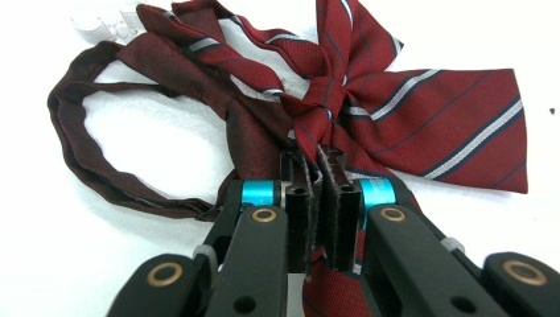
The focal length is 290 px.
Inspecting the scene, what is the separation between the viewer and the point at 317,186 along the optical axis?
0.090m

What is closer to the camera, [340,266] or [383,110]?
[340,266]

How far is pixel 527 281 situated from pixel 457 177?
0.287 feet

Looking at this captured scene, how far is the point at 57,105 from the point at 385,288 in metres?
0.168

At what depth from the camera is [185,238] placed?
13.2cm

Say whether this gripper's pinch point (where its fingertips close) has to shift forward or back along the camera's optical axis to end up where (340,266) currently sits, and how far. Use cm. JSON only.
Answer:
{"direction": "back", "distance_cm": 3.0}

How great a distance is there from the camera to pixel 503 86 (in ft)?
0.460

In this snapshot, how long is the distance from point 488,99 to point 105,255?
197mm

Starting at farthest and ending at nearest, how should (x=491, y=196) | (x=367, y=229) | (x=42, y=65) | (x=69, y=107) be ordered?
(x=42, y=65) > (x=69, y=107) > (x=491, y=196) > (x=367, y=229)

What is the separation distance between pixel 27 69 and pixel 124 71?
6.3cm

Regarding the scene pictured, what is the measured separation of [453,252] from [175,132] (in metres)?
0.131

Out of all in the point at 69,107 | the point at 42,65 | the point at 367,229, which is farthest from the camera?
the point at 42,65

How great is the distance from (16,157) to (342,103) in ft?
0.562

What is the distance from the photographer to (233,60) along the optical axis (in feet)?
0.400

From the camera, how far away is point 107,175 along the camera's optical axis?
0.437ft

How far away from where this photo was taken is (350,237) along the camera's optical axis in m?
0.080

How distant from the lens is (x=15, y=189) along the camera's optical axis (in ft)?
0.477

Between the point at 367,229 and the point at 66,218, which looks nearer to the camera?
the point at 367,229

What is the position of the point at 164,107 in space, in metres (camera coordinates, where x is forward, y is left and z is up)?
(0.154, 0.062, 0.027)

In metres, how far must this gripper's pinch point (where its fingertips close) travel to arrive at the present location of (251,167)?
0.021

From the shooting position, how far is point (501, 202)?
126mm

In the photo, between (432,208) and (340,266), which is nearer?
(340,266)

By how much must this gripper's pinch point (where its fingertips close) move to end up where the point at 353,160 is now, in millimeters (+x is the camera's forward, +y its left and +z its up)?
(13, -23, 5)

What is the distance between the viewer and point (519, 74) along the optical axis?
14.5cm

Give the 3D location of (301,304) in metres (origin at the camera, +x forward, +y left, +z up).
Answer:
(0.099, -0.007, -0.051)

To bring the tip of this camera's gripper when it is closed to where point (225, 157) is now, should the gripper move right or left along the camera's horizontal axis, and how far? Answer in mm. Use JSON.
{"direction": "left", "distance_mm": 36}

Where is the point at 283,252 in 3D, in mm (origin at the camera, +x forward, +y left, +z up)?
(57, -1, -19)
